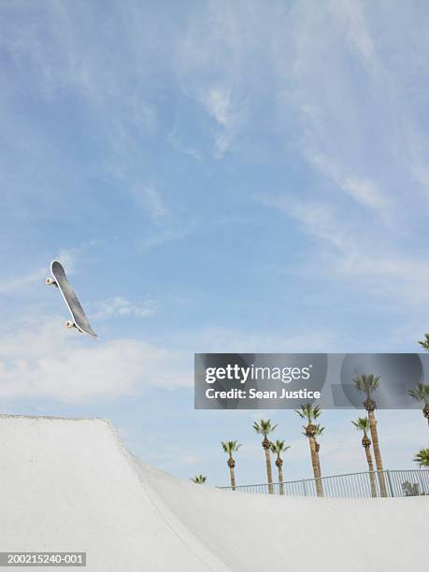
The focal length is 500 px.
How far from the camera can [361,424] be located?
5353cm

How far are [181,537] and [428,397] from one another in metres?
40.5

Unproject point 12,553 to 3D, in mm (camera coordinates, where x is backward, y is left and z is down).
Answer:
(-8070, 3234, 4289)

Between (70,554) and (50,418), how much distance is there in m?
3.36

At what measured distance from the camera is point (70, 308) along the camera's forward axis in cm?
1028

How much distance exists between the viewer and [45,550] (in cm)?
830

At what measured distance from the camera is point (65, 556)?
8305 mm

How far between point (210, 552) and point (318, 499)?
7675mm

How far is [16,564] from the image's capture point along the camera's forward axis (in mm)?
7977

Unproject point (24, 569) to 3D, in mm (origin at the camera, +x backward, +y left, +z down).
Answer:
(-7934, 2988, 4467)

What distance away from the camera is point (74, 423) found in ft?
37.1

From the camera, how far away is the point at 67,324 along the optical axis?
9.91m

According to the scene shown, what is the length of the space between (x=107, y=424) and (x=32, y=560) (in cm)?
386

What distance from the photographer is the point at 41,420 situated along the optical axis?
35.9ft

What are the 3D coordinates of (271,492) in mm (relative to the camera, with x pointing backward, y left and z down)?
(-18281, -2069, 7478)

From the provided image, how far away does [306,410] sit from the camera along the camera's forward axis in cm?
5212

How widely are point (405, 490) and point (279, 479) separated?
41085 millimetres
